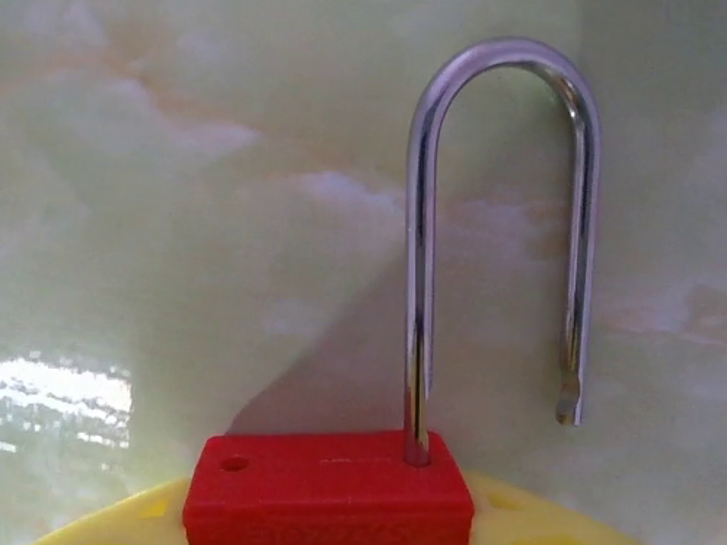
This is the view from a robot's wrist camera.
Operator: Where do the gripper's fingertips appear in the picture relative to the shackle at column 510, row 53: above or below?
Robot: Below.
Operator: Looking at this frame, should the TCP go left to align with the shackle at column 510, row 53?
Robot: No.
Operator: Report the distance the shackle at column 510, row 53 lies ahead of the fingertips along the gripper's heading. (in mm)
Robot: 16 millimeters.
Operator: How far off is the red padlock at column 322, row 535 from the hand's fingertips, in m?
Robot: 0.023 meters.
